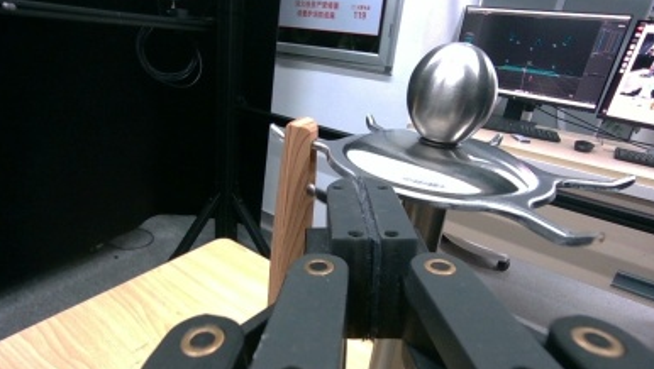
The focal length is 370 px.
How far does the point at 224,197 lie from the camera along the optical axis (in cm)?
169.5

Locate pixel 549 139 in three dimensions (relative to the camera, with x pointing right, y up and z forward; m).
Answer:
(0.853, 0.172, 1.404)

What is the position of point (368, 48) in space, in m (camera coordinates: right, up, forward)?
(0.164, 0.539, 1.452)

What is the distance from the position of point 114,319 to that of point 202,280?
5.89 inches

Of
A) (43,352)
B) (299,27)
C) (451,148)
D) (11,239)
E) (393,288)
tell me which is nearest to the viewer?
(393,288)

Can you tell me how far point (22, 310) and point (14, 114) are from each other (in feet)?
2.24

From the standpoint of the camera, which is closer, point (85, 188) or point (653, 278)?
point (653, 278)

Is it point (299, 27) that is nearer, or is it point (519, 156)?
point (519, 156)

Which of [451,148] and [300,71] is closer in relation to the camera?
[451,148]

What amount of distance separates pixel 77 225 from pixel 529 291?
6.458 ft

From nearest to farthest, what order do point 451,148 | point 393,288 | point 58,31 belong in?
point 393,288, point 451,148, point 58,31

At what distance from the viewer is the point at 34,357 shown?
48.0 cm

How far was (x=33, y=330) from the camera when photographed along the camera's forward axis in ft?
1.70

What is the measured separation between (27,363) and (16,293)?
1173mm

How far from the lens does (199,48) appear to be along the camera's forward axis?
152.8 cm

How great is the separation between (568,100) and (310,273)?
1727 mm

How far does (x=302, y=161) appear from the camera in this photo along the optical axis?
160 millimetres

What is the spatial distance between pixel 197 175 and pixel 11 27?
899mm

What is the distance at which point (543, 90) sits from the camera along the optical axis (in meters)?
1.50

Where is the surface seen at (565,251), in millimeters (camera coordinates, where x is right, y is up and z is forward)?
(834, -235, 1285)

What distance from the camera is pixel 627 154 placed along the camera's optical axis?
1.26 meters

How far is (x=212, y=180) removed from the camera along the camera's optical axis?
190.0 centimetres

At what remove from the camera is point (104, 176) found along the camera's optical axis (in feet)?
4.74
